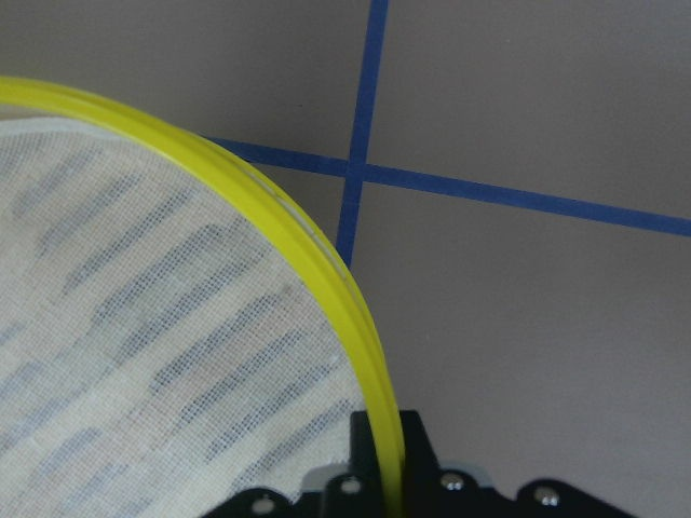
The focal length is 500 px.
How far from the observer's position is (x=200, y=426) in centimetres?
15.9

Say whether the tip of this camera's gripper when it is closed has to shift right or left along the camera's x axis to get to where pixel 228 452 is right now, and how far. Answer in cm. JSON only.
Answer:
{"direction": "left", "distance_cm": 5.0}

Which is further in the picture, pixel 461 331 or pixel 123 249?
pixel 461 331

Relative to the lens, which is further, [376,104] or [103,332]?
[376,104]

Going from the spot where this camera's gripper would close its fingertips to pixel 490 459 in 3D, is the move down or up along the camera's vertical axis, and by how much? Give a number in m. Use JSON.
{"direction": "down", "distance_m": 0.056}

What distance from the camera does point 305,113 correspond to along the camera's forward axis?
27.9 centimetres

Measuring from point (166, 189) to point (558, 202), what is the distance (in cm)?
22.2

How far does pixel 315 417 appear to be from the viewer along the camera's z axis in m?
0.15

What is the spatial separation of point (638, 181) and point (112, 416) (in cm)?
29.2

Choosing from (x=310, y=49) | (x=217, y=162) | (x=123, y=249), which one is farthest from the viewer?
(x=310, y=49)

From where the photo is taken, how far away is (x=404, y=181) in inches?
11.09

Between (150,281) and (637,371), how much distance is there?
0.27 metres

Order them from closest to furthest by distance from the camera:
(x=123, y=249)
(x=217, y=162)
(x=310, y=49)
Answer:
1. (x=217, y=162)
2. (x=123, y=249)
3. (x=310, y=49)

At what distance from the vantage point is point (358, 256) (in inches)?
11.00

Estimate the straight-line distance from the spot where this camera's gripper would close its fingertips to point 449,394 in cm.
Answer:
13.1

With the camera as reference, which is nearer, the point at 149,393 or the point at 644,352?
the point at 149,393

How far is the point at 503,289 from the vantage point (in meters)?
0.28

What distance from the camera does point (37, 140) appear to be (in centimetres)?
14.4

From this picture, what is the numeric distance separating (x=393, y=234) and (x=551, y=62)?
13.6 cm

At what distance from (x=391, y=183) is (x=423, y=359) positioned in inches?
3.96

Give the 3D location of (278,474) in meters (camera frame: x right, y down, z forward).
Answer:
(-0.023, 0.069, 0.158)

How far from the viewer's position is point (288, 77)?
27.8cm

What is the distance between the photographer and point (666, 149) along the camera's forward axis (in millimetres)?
291

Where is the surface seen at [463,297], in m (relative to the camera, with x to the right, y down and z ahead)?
(0.063, 0.024, 0.282)

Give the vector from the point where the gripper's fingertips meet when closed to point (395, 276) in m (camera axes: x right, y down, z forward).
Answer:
(0.014, -0.048, 0.120)

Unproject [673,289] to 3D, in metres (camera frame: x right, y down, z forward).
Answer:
(0.188, 0.020, 0.291)

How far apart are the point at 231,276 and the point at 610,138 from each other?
243 millimetres
